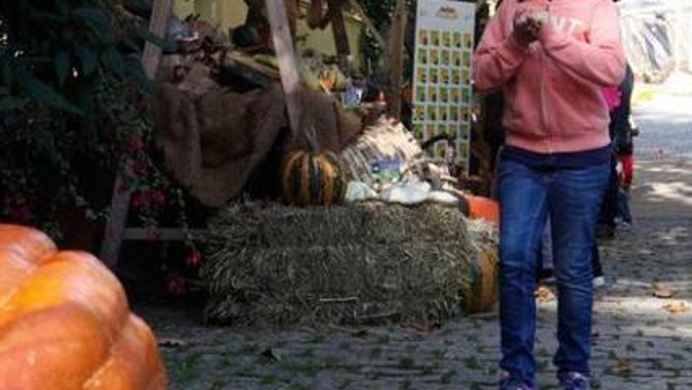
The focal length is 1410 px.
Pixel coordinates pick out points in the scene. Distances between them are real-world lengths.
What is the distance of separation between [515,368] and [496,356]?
4.86 ft

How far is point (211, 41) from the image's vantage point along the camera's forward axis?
918cm

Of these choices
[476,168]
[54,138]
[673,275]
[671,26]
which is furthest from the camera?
[671,26]

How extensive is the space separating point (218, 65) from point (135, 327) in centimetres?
598

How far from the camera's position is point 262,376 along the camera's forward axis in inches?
254

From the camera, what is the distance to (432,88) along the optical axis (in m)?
12.8

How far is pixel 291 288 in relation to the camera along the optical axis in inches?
315

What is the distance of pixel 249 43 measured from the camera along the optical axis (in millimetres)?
10307

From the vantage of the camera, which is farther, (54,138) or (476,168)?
(476,168)

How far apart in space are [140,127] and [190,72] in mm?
2240

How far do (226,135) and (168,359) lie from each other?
1989 mm

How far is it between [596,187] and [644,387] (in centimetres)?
115

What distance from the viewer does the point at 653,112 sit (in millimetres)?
49469

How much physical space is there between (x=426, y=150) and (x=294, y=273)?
377cm

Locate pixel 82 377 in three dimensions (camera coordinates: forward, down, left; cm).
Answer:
(286, 37, 54)

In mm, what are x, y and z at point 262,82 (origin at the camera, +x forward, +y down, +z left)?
(9025, -722, 536)

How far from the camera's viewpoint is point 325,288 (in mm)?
8073

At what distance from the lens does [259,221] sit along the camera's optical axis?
8.11 meters

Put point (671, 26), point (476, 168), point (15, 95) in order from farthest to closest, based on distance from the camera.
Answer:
1. point (671, 26)
2. point (476, 168)
3. point (15, 95)

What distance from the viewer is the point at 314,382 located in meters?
6.31

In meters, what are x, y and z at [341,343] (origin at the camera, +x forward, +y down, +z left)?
(7.40, 0.78, 0.02)

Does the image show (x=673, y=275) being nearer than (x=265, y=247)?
No

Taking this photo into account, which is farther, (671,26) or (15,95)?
(671,26)
